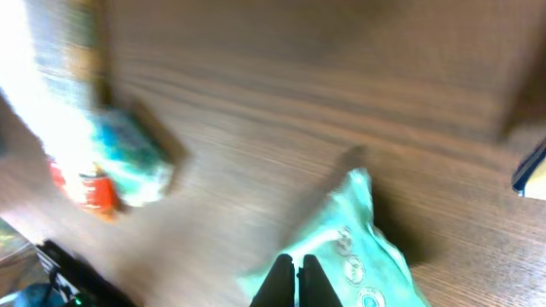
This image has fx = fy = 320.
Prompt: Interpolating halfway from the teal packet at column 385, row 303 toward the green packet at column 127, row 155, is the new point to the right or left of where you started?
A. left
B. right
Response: A

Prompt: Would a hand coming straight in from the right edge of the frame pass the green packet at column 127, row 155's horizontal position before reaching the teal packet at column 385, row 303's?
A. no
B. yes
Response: A

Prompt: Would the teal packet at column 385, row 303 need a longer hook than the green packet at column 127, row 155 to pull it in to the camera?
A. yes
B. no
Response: B

